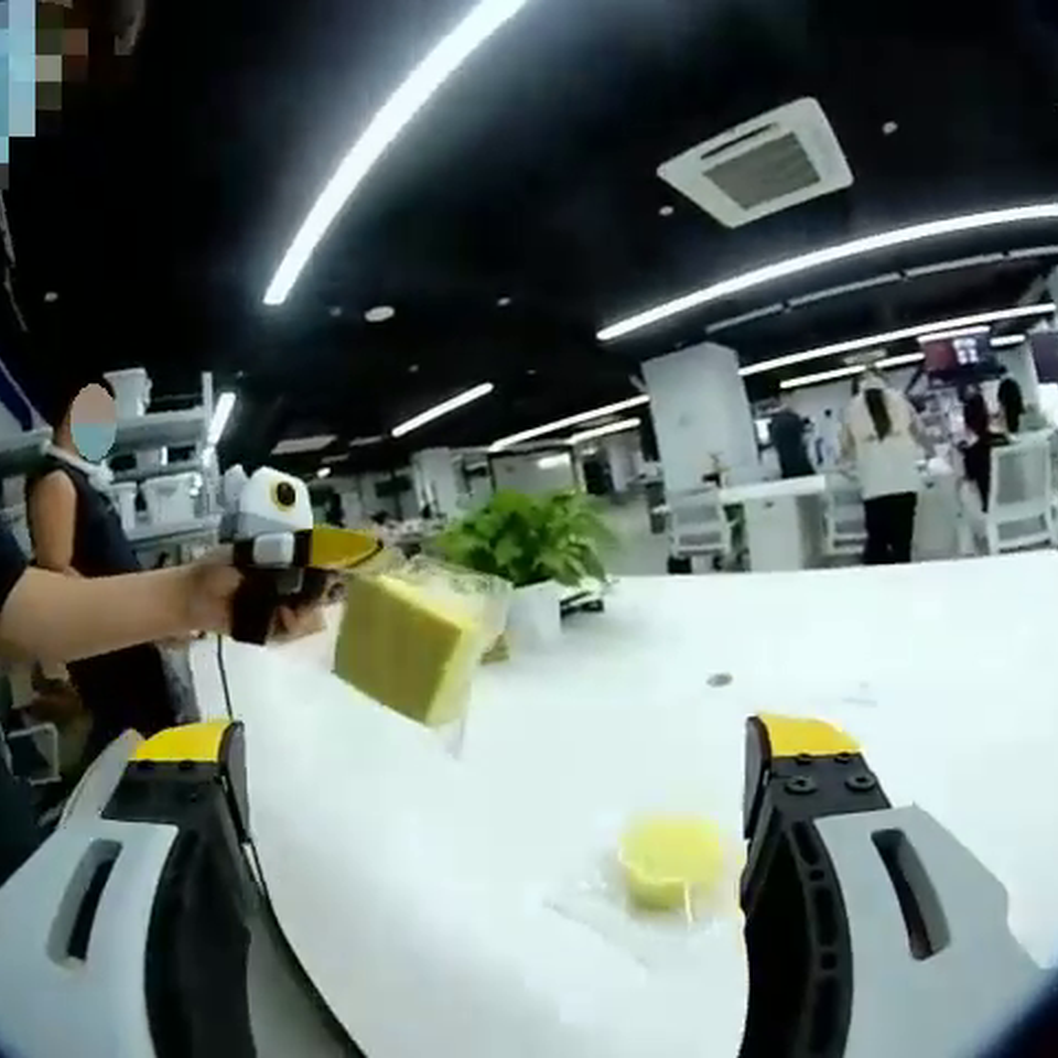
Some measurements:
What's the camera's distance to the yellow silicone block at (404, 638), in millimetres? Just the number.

253

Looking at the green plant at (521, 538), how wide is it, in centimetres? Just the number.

17

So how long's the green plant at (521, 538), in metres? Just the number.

0.36

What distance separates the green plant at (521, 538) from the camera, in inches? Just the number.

35

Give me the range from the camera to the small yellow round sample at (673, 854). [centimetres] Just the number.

25

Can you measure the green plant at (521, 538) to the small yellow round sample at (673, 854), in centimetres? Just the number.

66

